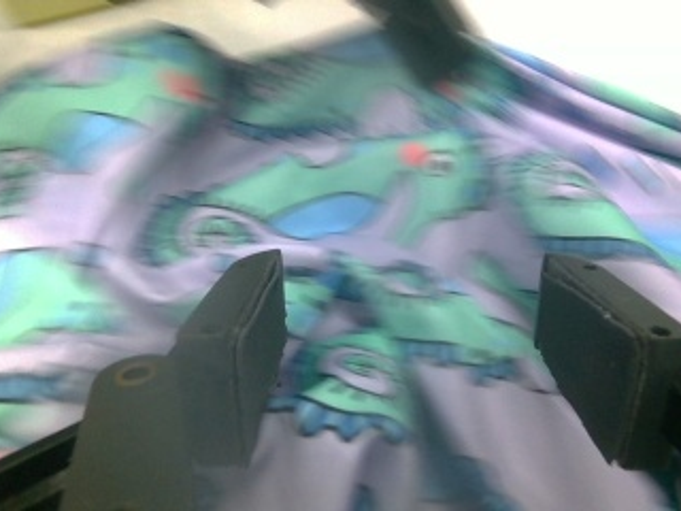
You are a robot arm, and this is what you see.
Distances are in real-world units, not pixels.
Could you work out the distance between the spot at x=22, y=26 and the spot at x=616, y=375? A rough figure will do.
approx. 12 inches

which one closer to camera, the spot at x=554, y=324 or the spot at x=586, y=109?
the spot at x=554, y=324

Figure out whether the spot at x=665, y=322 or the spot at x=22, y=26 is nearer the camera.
the spot at x=665, y=322

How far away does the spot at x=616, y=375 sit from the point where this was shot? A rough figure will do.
approx. 3 inches

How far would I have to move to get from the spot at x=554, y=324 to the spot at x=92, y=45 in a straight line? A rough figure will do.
approx. 10 inches

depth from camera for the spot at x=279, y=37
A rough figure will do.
approx. 9 inches

